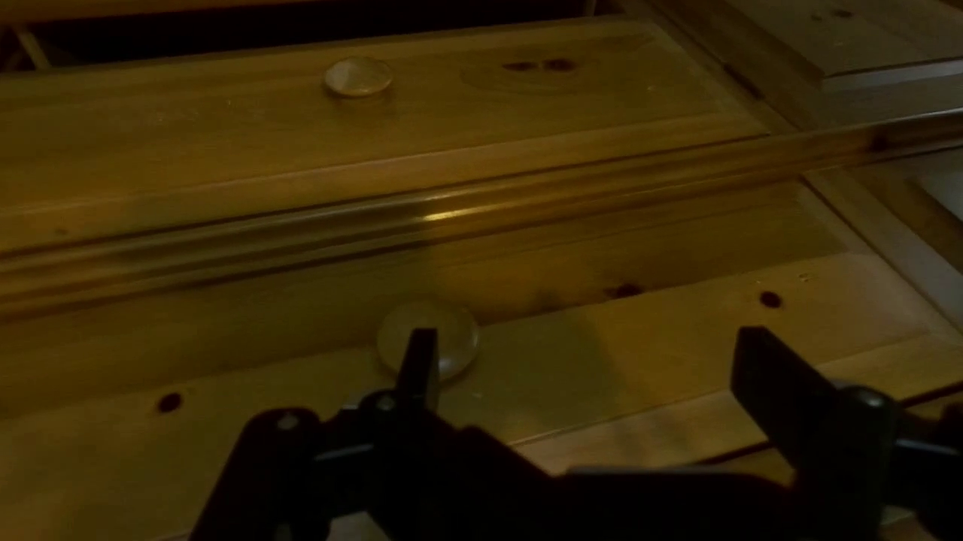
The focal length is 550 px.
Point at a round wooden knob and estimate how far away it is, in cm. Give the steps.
Position in the image: (359, 76)
Edge pixels: (324, 77), (392, 77)
Span in the image = 392 - 324 = 68 px
Physical span ≈ 4.5 cm
Depth = focal length × physical span / span in the image = 550 × 4.5 / 68 = 36.4 cm
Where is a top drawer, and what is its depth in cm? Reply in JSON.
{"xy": [152, 145], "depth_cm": 33.2}
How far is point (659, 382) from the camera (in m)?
0.248
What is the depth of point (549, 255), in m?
0.303
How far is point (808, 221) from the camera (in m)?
0.329
